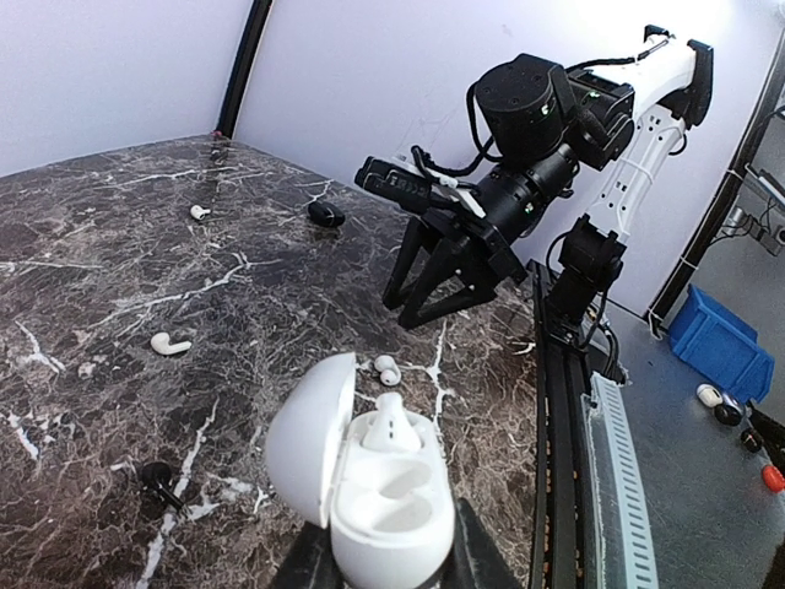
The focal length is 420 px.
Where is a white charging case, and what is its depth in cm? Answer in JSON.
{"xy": [385, 506], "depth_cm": 6.9}
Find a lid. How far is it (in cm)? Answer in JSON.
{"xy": [307, 430], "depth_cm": 7.3}
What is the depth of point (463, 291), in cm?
34.0
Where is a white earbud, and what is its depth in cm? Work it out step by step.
Position in the image: (388, 371)
Edges: (381, 356), (394, 384)
Size in the image = √((394 - 381)² + (384 - 356)²) = 31 px
Actual size ≈ 2.6 cm
Depth = focal length × actual size / size in the image = 420 × 2.6 / 31 = 35.2 cm
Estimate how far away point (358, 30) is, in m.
0.72
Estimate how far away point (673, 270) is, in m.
0.70
